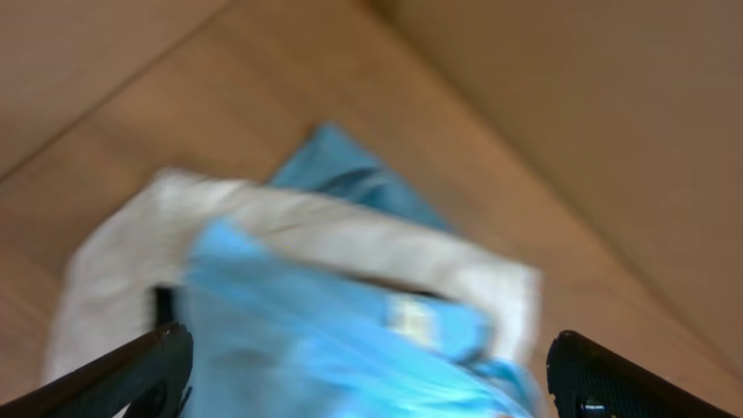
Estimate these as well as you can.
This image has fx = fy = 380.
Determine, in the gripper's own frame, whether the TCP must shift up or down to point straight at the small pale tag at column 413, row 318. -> down
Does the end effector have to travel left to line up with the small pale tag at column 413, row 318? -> nope
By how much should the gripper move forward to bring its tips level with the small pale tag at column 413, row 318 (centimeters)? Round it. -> 10 centimeters
